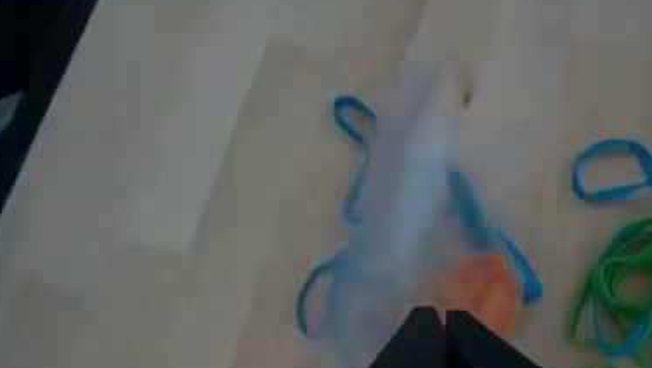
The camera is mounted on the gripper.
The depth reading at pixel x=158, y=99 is 13.8 inches.
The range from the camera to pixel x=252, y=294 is 11.7 inches.
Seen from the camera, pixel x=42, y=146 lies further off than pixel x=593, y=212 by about 3.0 inches.
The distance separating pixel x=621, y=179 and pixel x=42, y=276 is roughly 12.5 inches.
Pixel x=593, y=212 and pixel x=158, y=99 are 10.0 inches apart.
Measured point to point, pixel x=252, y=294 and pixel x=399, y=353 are 8.8 inches apart.
